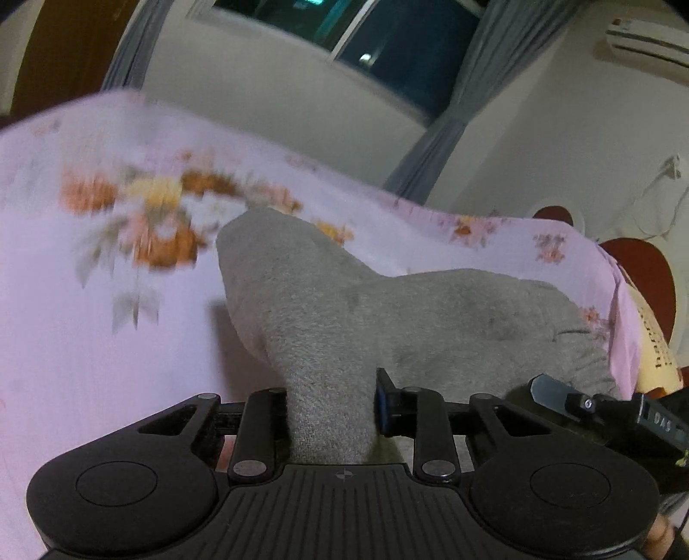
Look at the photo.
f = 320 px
Guess how far point (162, 204) is from the lens. Give it in centimeters. A rough figure will do.
43 cm
Say how far point (196, 410) is from point (78, 318). Give it in centimeters. A rough figure will do.
26 cm
Of point (435, 257) and point (566, 71), which one is farther from the camera?
Point (566, 71)
Point (335, 42) or point (78, 318), farther from camera?
Point (335, 42)
